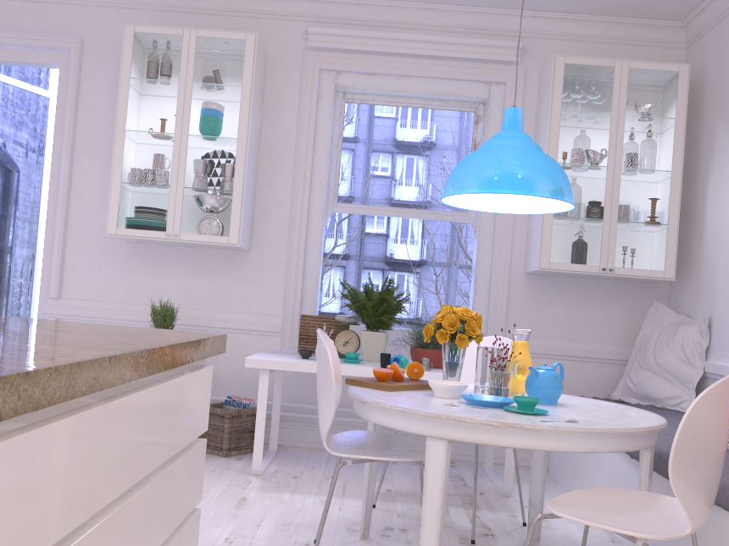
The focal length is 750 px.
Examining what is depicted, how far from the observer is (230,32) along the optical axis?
4.60 meters

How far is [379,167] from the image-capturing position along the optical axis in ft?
16.7

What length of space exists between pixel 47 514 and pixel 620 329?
4519 mm

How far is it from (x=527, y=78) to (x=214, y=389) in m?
2.90

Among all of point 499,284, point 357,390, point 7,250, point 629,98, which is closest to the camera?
point 357,390

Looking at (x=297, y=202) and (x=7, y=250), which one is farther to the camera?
(x=7, y=250)

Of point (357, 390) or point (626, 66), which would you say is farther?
point (626, 66)

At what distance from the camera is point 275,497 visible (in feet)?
11.6

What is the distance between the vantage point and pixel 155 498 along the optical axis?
4.22ft

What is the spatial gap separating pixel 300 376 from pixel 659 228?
2411 mm

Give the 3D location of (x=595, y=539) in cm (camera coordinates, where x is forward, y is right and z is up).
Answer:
(326, 101, -117)

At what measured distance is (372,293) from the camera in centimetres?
426

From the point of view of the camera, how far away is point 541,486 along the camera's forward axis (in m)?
3.18

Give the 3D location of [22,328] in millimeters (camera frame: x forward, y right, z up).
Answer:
(1433, -655, -106)

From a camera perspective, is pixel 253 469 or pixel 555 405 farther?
pixel 253 469

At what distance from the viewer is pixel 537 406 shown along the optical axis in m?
2.66

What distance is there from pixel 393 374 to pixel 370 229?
5.43 metres

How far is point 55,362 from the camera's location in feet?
2.85

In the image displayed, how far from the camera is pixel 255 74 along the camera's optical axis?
464 centimetres

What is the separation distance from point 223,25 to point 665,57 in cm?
291

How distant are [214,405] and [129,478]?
3.51 m

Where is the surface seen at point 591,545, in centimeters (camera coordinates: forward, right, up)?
(317, 96, -116)

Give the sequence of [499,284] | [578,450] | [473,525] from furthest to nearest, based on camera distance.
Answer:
[499,284]
[473,525]
[578,450]
